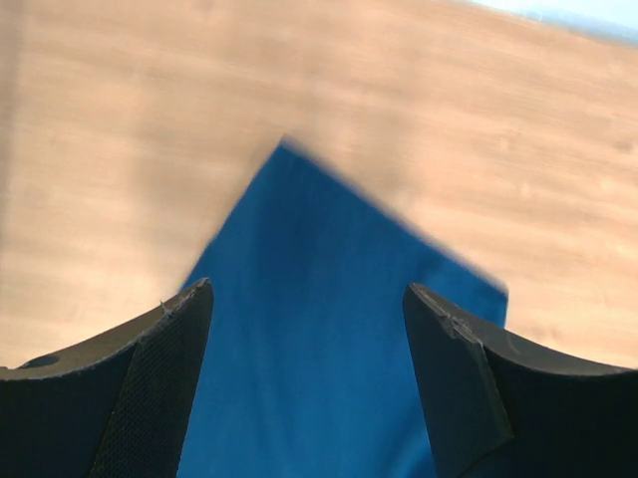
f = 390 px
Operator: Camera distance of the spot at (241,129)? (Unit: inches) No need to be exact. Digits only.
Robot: 8
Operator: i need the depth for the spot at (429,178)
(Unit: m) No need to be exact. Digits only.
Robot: 0.21
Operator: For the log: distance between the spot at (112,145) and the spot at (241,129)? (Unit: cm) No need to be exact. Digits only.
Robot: 6
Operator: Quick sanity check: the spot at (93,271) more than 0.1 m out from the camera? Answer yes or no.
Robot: yes
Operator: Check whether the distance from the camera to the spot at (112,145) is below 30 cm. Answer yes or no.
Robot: yes
